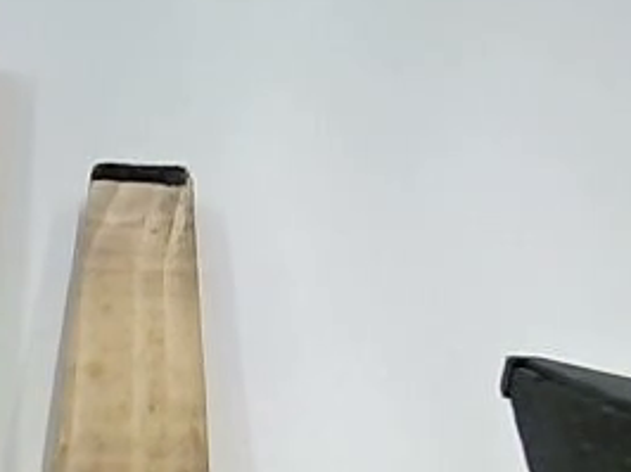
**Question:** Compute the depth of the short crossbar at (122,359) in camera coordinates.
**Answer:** Estimated at 12.3cm.

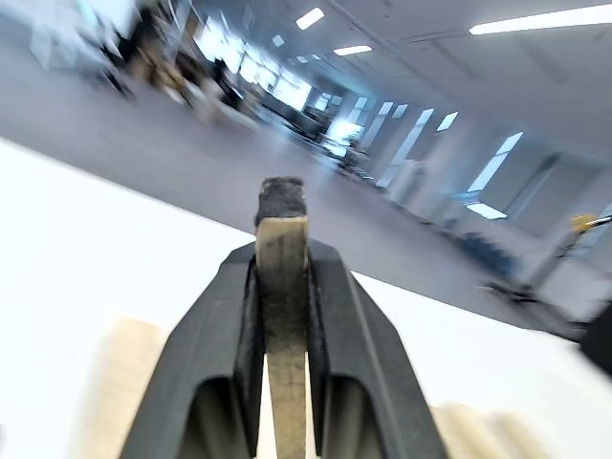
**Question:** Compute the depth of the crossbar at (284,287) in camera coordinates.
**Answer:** Estimated at 7.5cm.

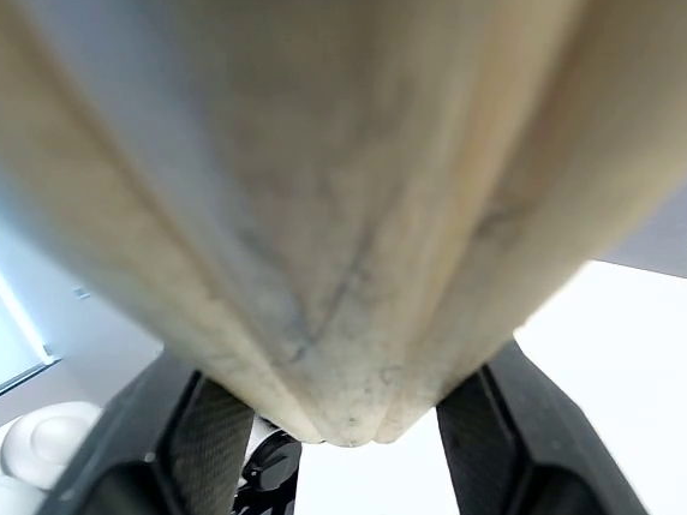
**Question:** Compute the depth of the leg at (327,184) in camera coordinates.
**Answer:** Estimated at 4.1cm.

